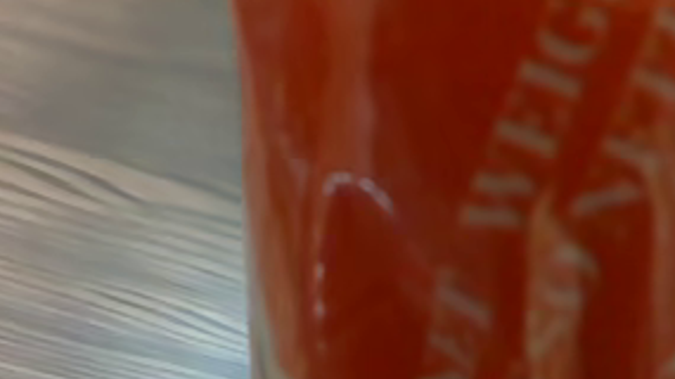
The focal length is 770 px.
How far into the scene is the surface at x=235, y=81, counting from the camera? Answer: About 29.3cm.
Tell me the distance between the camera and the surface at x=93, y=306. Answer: About 33.2cm.
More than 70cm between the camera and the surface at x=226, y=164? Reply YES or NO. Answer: NO.
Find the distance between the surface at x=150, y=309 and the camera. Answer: About 32.9cm.
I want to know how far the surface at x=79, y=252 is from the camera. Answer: About 32.5cm.
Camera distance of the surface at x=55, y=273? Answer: About 32.9cm.
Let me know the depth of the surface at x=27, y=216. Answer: About 32.3cm.
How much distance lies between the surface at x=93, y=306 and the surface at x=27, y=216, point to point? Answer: About 4.4cm.
